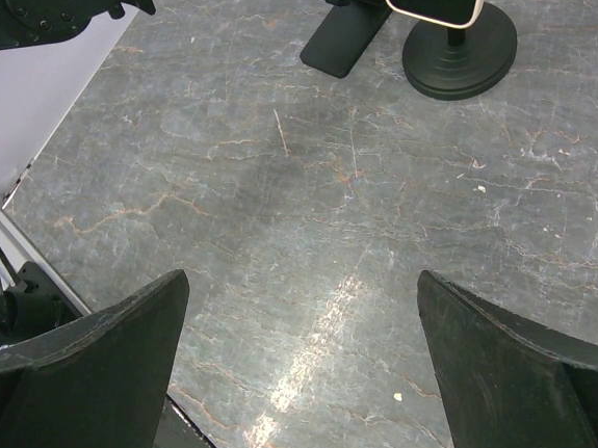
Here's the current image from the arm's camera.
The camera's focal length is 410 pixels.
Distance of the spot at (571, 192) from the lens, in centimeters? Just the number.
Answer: 34.5
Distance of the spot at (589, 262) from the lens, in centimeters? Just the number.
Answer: 32.6
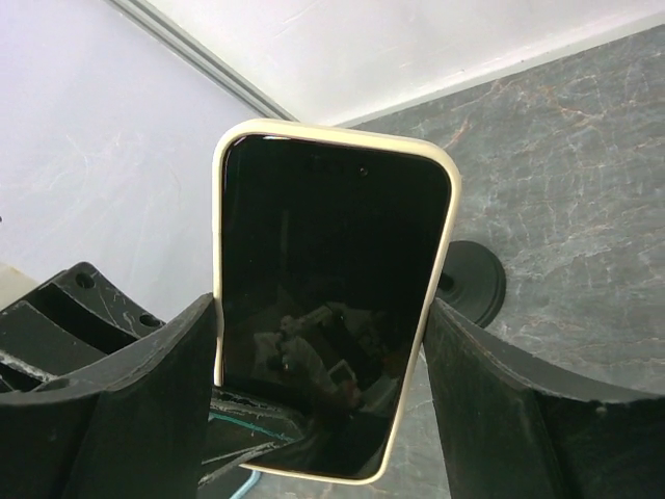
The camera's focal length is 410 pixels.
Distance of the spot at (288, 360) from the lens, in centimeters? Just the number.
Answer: 15.1
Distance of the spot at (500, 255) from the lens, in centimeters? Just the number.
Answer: 43.1
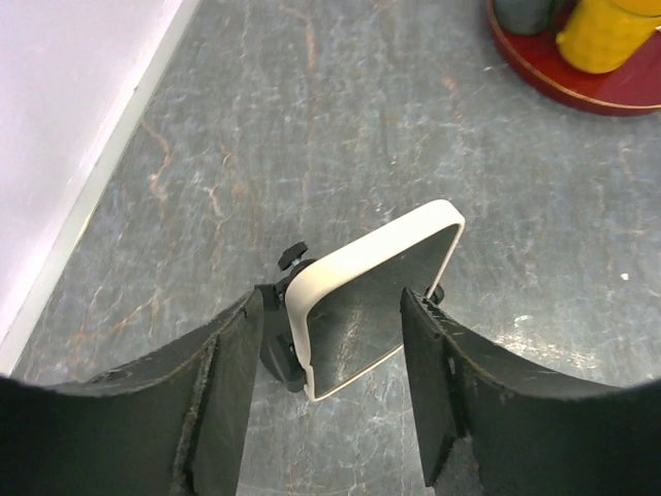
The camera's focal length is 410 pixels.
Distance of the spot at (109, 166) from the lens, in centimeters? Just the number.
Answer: 44.2
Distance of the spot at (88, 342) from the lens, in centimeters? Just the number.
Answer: 37.6
